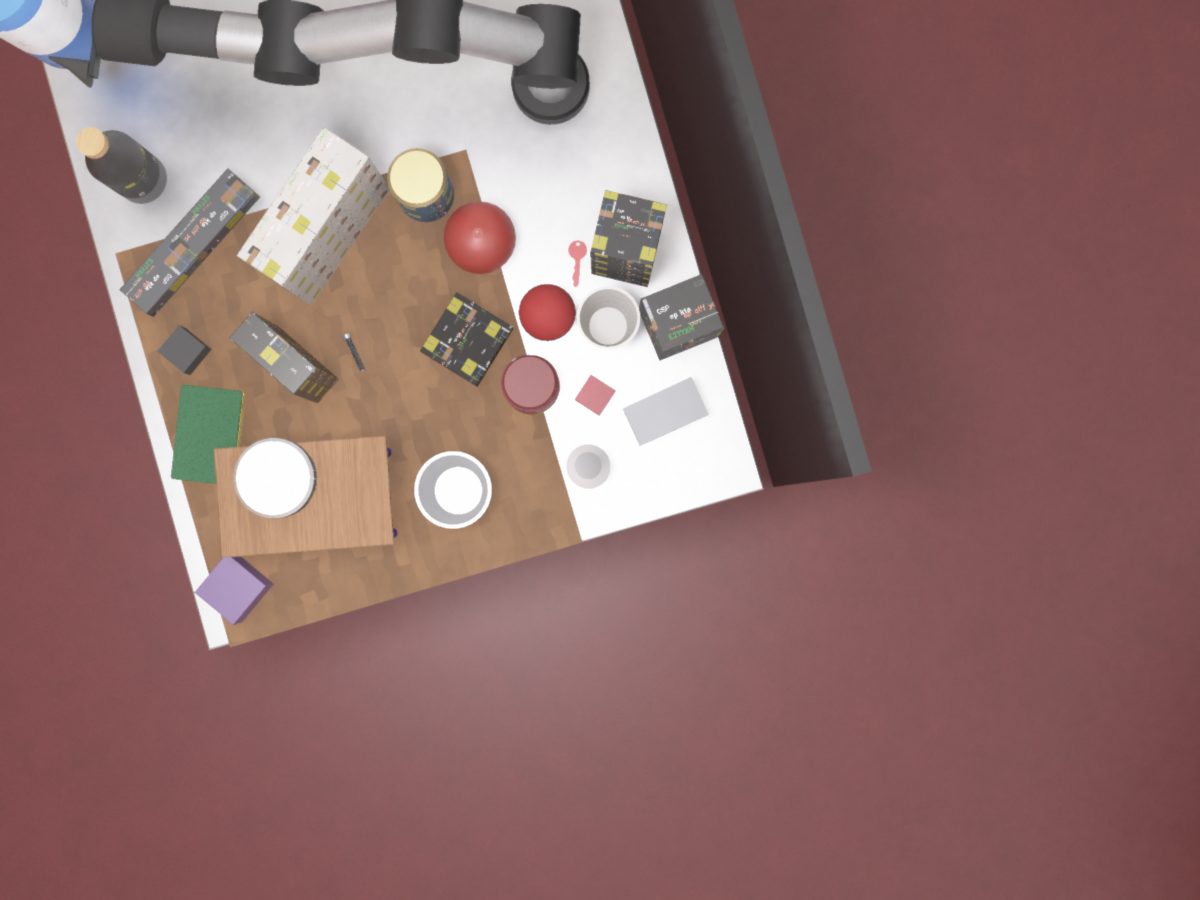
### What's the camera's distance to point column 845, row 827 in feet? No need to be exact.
From the viewpoint of this photo, point column 845, row 827 is 10 ft away.

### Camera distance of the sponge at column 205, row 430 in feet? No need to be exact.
In camera coordinates, the sponge at column 205, row 430 has a depth of 7 ft.

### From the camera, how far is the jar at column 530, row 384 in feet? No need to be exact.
The camera sees the jar at column 530, row 384 at a depth of 7 ft.

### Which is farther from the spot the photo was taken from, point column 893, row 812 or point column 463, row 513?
Out of point column 893, row 812 and point column 463, row 513, the one further from the camera is point column 893, row 812.

